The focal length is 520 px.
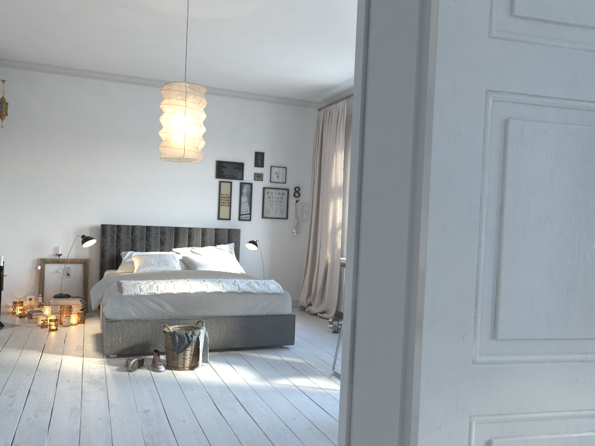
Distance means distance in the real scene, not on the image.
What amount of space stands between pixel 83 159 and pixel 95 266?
127cm

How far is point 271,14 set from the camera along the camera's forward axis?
162 inches

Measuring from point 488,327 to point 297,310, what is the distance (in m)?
5.74

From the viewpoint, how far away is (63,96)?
5.95 metres

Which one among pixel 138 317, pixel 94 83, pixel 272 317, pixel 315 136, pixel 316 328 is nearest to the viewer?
pixel 138 317

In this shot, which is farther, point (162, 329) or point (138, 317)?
point (138, 317)

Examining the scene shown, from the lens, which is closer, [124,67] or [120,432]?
[120,432]

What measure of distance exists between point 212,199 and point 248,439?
4.25 meters

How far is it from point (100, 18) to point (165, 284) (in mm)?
2318

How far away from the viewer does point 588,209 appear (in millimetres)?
1192

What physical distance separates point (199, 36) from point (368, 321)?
406cm

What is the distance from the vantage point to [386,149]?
1271 mm

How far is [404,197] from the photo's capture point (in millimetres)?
1192

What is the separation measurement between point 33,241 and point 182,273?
6.56 feet

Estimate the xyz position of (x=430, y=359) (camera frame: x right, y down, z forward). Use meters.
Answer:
(0.29, 0.27, 1.11)

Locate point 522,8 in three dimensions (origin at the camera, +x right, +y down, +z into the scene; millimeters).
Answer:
(495, -494, 1136)

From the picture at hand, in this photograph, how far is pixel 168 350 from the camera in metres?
3.97

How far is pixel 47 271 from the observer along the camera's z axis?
19.5 ft

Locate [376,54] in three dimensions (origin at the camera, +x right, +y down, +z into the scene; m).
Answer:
(0.20, -0.46, 1.33)

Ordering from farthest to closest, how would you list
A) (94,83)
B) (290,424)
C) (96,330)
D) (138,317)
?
1. (94,83)
2. (96,330)
3. (138,317)
4. (290,424)

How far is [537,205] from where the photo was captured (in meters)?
1.16

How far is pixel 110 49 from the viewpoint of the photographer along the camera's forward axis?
516 cm

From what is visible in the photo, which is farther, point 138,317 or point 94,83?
point 94,83
